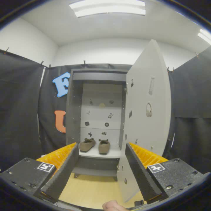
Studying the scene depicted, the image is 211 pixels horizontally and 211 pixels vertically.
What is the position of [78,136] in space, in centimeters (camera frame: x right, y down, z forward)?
(-22.5, 30.7, 74.6)

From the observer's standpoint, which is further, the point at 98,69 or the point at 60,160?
the point at 98,69

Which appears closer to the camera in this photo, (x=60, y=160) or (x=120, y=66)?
(x=60, y=160)

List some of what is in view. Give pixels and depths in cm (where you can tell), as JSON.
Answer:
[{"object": "shoe cabinet", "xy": [75, 117], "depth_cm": 66.6}, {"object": "cabinet door", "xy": [148, 117]}]

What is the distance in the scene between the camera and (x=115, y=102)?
81.5 centimetres

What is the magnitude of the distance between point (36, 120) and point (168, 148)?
1803mm

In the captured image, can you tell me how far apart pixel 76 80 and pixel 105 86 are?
0.316 meters

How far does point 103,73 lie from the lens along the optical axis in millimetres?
568

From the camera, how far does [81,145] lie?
1.858 ft

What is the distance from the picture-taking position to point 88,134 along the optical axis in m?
0.786

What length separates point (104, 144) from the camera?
0.624 metres

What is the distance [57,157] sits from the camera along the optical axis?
9.0cm

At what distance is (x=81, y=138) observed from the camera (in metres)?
0.783

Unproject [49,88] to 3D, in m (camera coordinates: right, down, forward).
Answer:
(-0.749, -0.267, 1.086)

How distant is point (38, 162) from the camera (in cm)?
6.1

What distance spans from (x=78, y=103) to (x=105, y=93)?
25.4 cm

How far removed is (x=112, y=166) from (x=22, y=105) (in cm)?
120.6
